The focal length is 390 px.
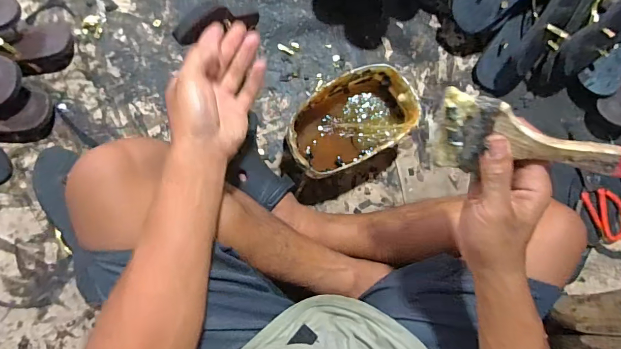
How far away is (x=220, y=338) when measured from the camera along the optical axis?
0.445 meters

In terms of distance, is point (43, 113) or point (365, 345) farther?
point (43, 113)

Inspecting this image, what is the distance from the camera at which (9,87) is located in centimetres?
56.0

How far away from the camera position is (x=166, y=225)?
35.4 cm

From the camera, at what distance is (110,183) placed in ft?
1.241

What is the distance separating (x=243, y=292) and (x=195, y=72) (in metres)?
0.261

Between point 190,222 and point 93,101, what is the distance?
1.313 ft

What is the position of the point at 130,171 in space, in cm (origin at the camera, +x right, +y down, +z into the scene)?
(-18.2, -0.3, 39.4)

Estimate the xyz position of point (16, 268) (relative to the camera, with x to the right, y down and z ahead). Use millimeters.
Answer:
(-462, 149, 616)

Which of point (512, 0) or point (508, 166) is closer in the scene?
point (508, 166)

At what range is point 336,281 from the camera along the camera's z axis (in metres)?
0.537

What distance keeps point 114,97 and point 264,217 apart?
1.127ft

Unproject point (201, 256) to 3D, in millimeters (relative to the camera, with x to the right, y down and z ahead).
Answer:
(-103, 78, 367)

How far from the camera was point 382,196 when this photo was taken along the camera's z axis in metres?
0.665

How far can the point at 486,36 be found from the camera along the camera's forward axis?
65.3 cm

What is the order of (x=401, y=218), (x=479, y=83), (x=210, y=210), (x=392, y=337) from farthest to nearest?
(x=479, y=83)
(x=401, y=218)
(x=392, y=337)
(x=210, y=210)

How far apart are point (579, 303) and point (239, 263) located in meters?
0.569

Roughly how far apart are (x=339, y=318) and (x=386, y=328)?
6.1 centimetres

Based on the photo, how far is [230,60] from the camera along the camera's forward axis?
0.432 metres

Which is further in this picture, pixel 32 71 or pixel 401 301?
pixel 32 71

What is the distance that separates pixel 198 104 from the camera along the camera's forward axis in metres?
0.361

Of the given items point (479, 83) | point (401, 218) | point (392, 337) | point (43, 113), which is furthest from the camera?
point (479, 83)

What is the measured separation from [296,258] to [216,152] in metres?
0.210
